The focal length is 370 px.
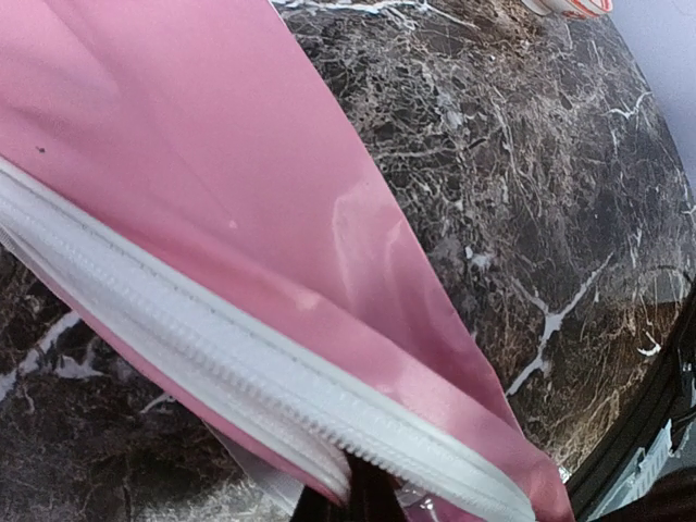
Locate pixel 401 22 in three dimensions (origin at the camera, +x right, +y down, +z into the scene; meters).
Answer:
(0.038, -0.145, 0.192)

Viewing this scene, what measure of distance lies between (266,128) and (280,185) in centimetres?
2.4

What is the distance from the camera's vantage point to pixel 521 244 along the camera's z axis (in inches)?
7.70

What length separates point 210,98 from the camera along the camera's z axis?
132 millimetres

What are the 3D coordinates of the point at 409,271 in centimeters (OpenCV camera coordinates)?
(3.1, 0.4, 15.9)

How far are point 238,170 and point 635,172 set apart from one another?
1.160 feet

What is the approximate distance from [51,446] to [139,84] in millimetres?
147

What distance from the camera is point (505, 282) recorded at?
18.7cm

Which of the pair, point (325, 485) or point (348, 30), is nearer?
point (325, 485)

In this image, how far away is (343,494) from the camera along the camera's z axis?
0.063m

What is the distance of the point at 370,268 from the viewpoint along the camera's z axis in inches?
5.88

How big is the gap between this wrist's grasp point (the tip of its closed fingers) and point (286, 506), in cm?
6.5

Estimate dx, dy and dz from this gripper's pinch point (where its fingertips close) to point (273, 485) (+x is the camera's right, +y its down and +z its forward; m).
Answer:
(-0.028, 0.035, 0.037)

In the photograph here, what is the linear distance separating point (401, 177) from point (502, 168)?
72 mm

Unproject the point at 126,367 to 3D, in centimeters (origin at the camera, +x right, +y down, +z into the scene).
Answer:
(-7.9, 3.9, 12.1)

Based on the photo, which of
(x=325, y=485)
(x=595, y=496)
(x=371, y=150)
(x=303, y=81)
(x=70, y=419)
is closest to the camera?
(x=325, y=485)

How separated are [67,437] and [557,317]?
0.257m

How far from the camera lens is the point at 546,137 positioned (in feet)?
0.726

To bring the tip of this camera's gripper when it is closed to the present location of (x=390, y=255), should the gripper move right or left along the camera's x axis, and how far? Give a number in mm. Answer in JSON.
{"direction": "right", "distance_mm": 19}

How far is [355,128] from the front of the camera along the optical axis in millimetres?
168

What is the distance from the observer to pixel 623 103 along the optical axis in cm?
29.1

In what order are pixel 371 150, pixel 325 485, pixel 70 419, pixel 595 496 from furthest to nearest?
pixel 595 496 > pixel 371 150 > pixel 70 419 > pixel 325 485

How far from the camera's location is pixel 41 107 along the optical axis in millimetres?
102

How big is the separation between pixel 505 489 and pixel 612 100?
386mm

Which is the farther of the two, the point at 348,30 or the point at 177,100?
the point at 348,30

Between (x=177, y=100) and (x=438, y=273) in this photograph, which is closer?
(x=177, y=100)

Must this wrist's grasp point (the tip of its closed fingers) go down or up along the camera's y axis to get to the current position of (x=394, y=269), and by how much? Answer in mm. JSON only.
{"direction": "up", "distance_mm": 51}
